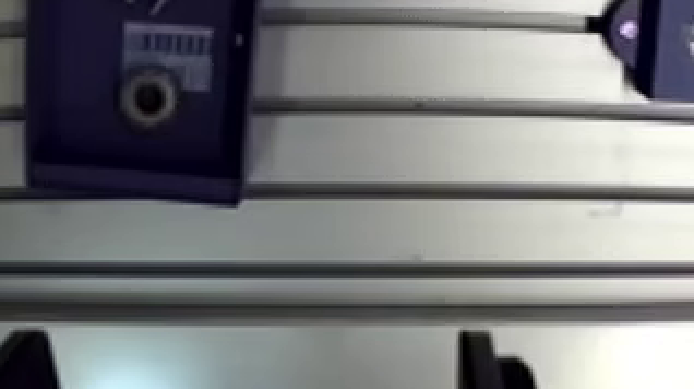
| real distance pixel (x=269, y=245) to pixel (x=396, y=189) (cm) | 8 |
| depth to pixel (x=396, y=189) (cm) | 49 |
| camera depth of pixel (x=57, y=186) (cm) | 45 |
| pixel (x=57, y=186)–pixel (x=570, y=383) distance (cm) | 34 |
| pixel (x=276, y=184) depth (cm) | 49 |
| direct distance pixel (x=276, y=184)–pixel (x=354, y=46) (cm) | 9 |
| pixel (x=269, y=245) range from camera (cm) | 49 |
